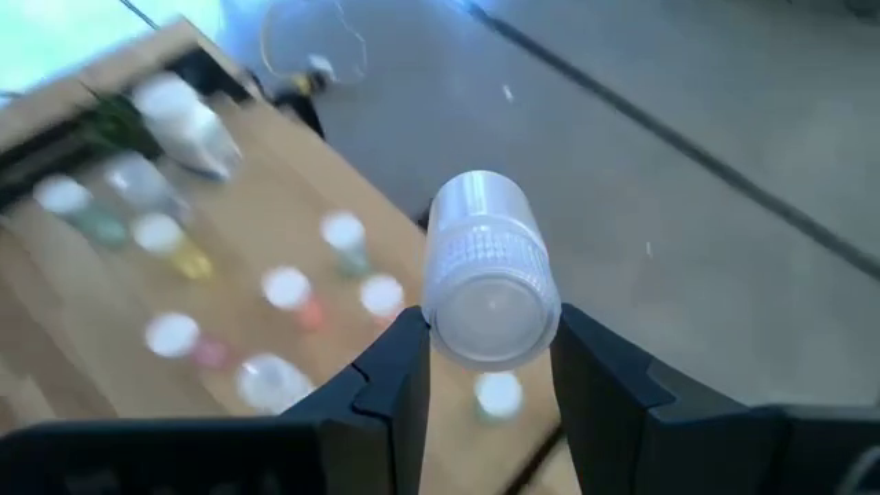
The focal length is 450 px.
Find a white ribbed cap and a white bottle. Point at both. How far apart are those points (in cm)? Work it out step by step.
White ribbed cap: pixel (62, 197), depth ≈ 31.5 cm
White bottle: pixel (187, 129), depth ≈ 33.9 cm
Difference across the image ≈ 9.4 cm
Depth difference = 33.9 − 31.5 = 2.4 cm
Distance = √(difference across the image² + depth difference²) = √(9.4² + 2.4²) = 9.7 cm
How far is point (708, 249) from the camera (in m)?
1.526
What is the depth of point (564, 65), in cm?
191.9
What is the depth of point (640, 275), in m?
1.473
